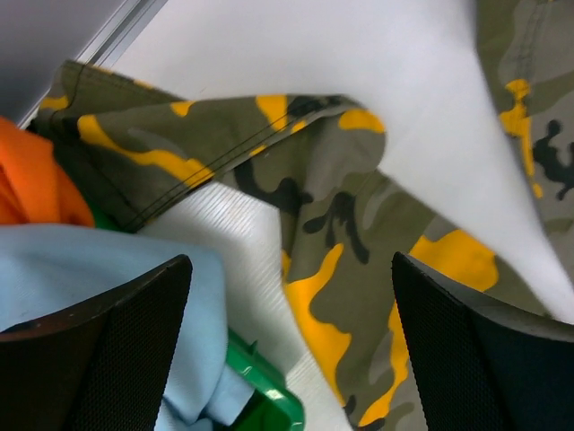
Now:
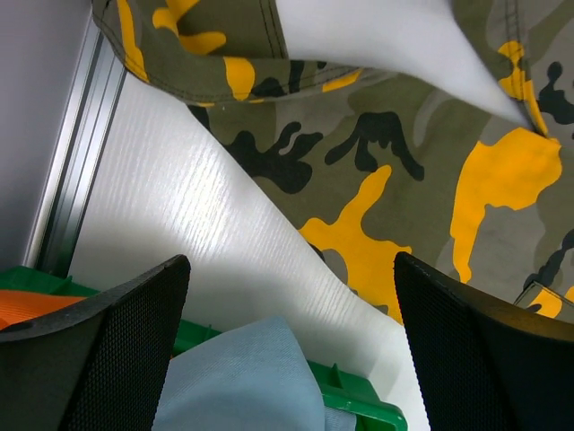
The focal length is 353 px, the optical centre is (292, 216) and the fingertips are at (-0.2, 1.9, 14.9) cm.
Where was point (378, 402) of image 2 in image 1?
[283, 387]
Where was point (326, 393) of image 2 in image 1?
[232, 349]
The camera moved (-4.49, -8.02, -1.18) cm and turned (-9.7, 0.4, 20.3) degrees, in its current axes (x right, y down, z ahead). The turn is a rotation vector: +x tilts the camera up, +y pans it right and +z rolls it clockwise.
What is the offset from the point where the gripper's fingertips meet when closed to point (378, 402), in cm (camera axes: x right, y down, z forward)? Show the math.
In image 1: (283, 387)
Lens distortion: small
Corrected for the turn = (283, 387) rotated by (9.7, -0.4, -20.3) degrees = (327, 313)
Disparity in y = 313 - 402 = -89 px
Pixels from centre = 313 - 216 = 97 px
Depth = (focal length * move down - pixels from centre * move ahead) / disparity = (353 * (-8.02) - 97 * (-1.18)) / (-89) = (-2831.06 - (-114.46)) / (-89) = -2716.6 / (-89) = 30.5 cm
Right of the camera ~ 7.6 cm
Down from the camera ~ 16.2 cm
From the fingertips = (right, down, depth) - fingertips = (7.6, 16.2, 30.5) - (-0.2, 1.9, 14.9) = (7.8, 14.3, 15.6) cm
Between the fingers? no
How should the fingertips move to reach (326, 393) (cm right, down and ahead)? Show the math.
In image 1: (232, 349)
Lens distortion: small
Corrected for the turn = (232, 349) rotated by (9.7, -0.4, -20.3) degrees = (270, 298)
Disparity in y = 298 - 393 = -95 px
Pixels from centre = 298 - 216 = 82 px
Depth = (focal length * move down - pixels from centre * move ahead) / disparity = (353 * (-8.02) - 82 * (-1.18)) / (-95) = (-2831.06 - (-96.76)) / (-95) = -2734.3 / (-95) = 28.8 cm
Right of the camera = (x - centre x) * depth / focal length = (326 - 292) * 28.8 / 353 = 2.8 cm
Down from the camera = (y - centre y) * depth / focal length = (393 - 216) * 28.8 / 353 = 14.4 cm
From the fingertips = (right, down, depth) - fingertips = (2.8, 14.4, 28.8) - (-0.2, 1.9, 14.9) = (3.0, 12.5, 13.9) cm
Between the fingers? no
